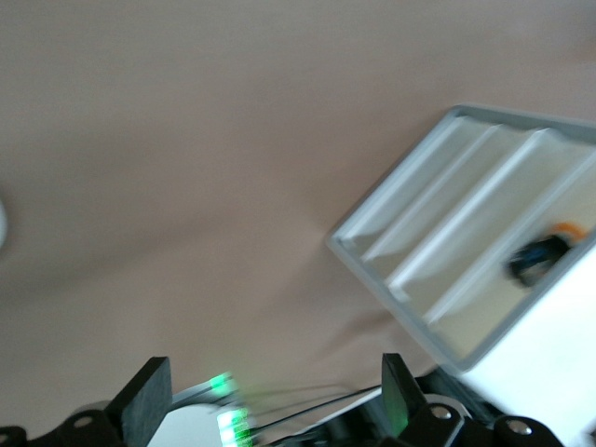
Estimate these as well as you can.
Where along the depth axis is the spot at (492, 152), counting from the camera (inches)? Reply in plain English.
The distance between the lens and the spot at (492, 152) is 18 inches.

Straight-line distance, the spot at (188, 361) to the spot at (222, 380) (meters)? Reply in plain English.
Measured point to point, the spot at (188, 361) and the spot at (222, 380) are 0.08 meters apart.

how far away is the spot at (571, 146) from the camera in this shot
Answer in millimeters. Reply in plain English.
Along the camera's viewing axis, the spot at (571, 146) is 396 millimeters out.

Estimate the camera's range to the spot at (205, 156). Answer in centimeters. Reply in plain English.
In this image, the depth of the spot at (205, 156) is roughly 44 centimeters.

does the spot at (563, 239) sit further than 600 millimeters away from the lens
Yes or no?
no

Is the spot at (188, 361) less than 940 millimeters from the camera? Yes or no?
yes

